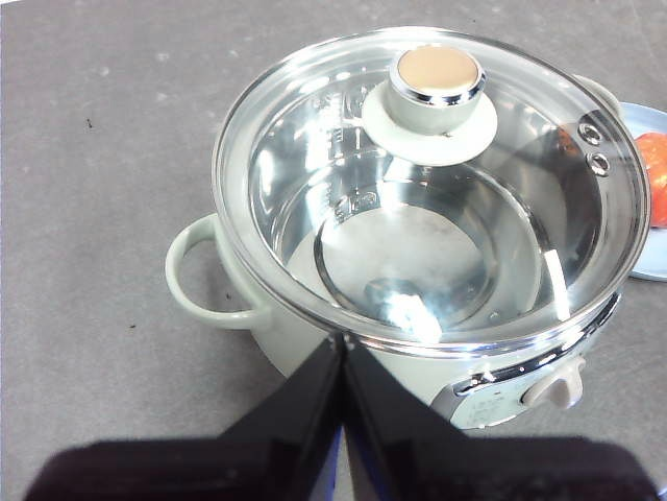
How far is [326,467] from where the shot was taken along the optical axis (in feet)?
0.334

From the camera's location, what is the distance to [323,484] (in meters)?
0.099

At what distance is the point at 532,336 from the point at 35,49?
0.629 m

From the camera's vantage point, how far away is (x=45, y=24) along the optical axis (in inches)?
23.10

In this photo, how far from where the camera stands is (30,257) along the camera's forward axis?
15.63 inches

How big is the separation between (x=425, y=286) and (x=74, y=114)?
1.339 feet

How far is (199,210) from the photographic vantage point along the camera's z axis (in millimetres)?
423

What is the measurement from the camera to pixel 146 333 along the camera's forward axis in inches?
14.12

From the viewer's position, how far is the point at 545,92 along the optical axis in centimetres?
28.9

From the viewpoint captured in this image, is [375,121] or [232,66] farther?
[232,66]

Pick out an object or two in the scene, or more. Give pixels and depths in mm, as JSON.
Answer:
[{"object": "steamer", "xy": [288, 336], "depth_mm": 246}]

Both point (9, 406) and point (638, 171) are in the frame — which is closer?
point (638, 171)

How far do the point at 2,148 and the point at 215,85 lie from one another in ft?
0.716

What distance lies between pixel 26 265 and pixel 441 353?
35.8cm

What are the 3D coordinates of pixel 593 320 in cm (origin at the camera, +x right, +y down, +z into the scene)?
(11.5, 3.2, 21.8)

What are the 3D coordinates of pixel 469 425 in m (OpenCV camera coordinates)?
(0.072, 0.098, 0.269)

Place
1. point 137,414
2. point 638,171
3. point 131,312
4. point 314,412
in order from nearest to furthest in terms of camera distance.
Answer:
point 314,412 → point 638,171 → point 137,414 → point 131,312

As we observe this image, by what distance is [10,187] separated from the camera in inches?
17.31
